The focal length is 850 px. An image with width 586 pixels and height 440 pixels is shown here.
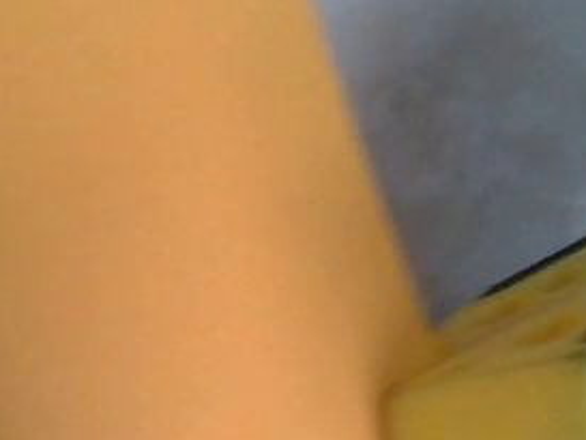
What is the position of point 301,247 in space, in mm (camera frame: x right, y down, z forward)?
(1, 5, 160)

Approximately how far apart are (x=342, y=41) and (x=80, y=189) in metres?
0.07

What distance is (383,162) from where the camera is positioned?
0.18 m

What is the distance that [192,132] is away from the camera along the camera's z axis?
142 millimetres

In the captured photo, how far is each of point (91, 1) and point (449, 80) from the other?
94 millimetres

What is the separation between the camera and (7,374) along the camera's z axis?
0.372 feet

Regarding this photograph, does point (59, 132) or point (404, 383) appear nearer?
point (59, 132)

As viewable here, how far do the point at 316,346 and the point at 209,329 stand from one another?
2.7 centimetres

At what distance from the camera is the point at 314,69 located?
0.17 m

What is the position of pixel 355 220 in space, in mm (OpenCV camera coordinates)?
(12, 0, 172)

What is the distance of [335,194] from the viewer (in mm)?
168

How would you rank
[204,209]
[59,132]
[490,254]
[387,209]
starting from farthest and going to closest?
1. [490,254]
2. [387,209]
3. [204,209]
4. [59,132]

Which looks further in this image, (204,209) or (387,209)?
(387,209)

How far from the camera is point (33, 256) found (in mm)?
118

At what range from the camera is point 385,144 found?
0.592 feet

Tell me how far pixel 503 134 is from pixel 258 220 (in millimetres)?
84

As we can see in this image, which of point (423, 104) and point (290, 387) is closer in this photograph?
point (290, 387)

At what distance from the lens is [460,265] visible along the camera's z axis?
0.648 feet

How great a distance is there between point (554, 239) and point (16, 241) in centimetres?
15.3

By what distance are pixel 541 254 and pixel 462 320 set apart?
59 mm

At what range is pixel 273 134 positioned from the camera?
0.16 m

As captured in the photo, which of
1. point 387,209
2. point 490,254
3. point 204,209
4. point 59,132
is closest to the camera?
point 59,132

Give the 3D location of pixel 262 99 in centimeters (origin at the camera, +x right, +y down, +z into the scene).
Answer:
(-0.6, -2.1, 15.5)
